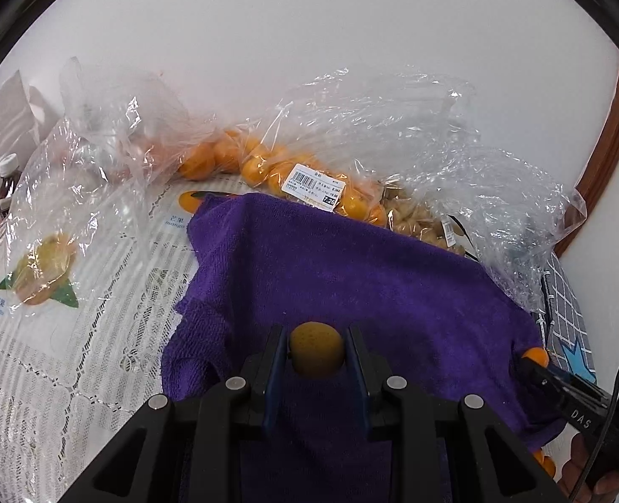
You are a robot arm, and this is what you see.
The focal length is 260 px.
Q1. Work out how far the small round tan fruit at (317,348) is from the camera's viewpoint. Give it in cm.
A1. The small round tan fruit at (317,348) sits about 10.6 cm away.

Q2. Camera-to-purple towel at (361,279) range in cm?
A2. I'd say 21.2 cm.

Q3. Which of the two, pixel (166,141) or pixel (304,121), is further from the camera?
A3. Pixel (304,121) is the more distant one.

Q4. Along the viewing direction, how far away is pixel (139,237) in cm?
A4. Estimated at 17.0 cm.

